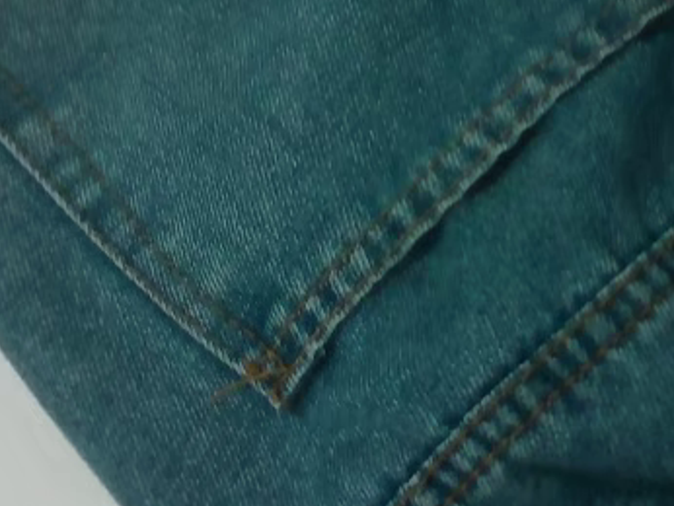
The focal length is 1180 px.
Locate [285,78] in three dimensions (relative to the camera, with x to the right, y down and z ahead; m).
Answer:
(-0.010, -0.033, 0.220)

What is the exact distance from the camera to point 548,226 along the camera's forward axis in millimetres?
201

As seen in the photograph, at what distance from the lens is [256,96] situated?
222 mm

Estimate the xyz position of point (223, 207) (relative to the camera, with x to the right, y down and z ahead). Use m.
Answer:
(-0.021, -0.008, 0.218)

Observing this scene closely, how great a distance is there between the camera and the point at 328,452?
0.674 ft

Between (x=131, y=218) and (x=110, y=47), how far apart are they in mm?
37

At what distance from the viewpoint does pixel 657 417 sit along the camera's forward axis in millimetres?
189

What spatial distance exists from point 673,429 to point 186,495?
0.085m

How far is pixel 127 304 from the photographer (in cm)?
22.3

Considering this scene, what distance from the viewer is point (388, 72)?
0.215 m

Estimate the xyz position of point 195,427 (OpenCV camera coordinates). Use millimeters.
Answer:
(-25, 31, 214)

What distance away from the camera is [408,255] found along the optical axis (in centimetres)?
20.8

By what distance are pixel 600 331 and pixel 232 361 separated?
0.065 meters

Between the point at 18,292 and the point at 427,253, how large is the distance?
81 mm

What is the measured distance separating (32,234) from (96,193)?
0.053ft

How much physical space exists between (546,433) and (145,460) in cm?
7.3

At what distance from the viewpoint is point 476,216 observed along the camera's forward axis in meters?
0.206

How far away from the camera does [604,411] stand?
190mm
